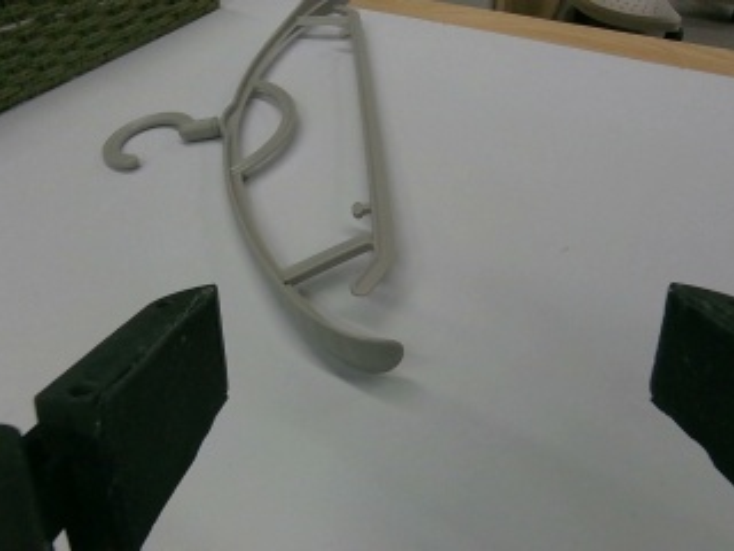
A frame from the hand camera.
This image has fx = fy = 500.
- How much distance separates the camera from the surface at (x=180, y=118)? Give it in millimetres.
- 365 mm
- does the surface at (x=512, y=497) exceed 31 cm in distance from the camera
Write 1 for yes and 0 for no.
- 0
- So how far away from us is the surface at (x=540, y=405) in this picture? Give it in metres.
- 0.194 m
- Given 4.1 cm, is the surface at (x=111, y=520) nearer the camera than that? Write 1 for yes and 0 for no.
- 0
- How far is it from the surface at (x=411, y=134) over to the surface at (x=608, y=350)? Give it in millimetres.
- 189 mm
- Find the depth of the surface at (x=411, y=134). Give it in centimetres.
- 32.8 cm
